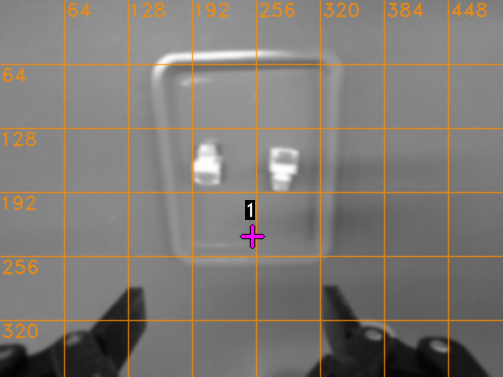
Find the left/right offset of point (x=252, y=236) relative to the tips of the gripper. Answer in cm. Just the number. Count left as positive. -0.7
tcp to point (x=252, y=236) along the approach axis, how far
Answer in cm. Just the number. 35.7
